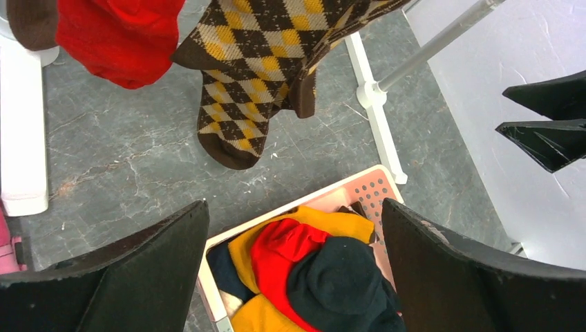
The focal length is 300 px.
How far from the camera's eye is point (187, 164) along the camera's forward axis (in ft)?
1.19

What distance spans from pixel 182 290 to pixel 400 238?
0.09 metres

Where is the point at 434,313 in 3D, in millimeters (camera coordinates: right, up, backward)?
(42, -45, -91)

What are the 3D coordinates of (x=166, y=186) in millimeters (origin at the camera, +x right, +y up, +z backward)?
(-151, -22, -341)

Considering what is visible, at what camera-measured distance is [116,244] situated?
8.9cm

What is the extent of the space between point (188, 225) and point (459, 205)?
689mm

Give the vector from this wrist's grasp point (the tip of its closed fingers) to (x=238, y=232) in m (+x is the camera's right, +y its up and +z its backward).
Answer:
(-0.054, -0.043, -0.133)

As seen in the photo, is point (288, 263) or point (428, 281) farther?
point (288, 263)

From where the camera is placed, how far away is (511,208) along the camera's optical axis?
0.76 meters

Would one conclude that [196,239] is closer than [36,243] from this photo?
Yes

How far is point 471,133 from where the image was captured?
0.80 meters

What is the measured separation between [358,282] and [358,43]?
488 mm

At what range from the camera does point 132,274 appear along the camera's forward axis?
79 millimetres

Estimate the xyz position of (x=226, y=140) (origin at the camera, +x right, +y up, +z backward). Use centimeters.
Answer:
(-8.0, 3.0, -33.3)

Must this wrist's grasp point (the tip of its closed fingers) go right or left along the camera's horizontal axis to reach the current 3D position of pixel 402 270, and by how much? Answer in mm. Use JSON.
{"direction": "right", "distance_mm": 43}

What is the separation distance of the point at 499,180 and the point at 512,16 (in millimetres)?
394

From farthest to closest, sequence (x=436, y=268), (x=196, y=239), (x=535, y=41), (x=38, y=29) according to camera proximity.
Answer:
(x=535, y=41) → (x=38, y=29) → (x=196, y=239) → (x=436, y=268)

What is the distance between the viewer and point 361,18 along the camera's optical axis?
0.19m

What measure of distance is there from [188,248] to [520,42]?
0.86 m

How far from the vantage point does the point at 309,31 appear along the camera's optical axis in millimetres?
206

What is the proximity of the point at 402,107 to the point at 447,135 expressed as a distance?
166mm

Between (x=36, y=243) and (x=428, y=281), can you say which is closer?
(x=428, y=281)

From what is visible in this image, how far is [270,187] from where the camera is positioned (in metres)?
0.42

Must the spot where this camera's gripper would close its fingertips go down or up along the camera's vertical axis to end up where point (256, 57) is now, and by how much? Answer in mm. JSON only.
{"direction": "up", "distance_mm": 103}

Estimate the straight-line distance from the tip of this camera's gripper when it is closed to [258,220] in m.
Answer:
0.16

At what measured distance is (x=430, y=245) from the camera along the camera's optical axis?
0.09 m

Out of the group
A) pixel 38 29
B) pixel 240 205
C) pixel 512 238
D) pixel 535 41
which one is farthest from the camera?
pixel 512 238
